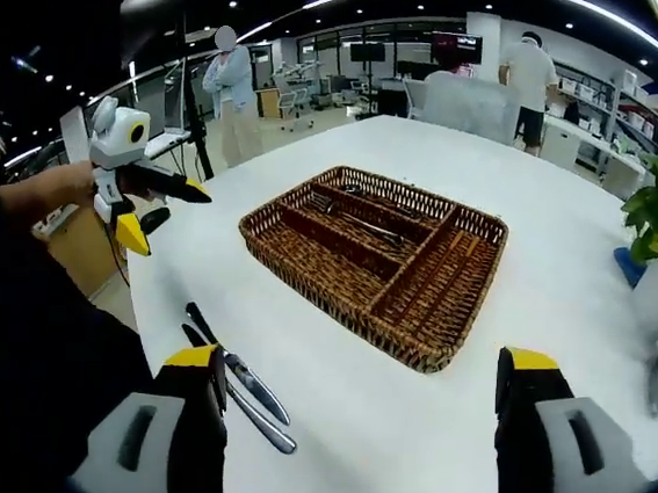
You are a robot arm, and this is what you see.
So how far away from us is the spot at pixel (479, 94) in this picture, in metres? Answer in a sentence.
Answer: The spot at pixel (479, 94) has a depth from the camera of 0.753 metres.
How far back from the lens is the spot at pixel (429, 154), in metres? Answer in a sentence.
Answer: The estimated depth of the spot at pixel (429, 154) from the camera is 0.663 metres.
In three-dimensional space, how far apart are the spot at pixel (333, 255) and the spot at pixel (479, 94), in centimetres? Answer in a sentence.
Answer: Measured point to point, the spot at pixel (333, 255) and the spot at pixel (479, 94) are 99.6 centimetres apart.
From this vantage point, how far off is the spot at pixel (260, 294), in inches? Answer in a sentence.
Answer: In camera coordinates, the spot at pixel (260, 294) has a depth of 13.1 inches.
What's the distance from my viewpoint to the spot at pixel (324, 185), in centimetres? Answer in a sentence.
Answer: Relative to the camera, the spot at pixel (324, 185) sits at a depth of 43.7 centimetres.
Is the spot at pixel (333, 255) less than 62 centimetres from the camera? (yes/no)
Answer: Yes.
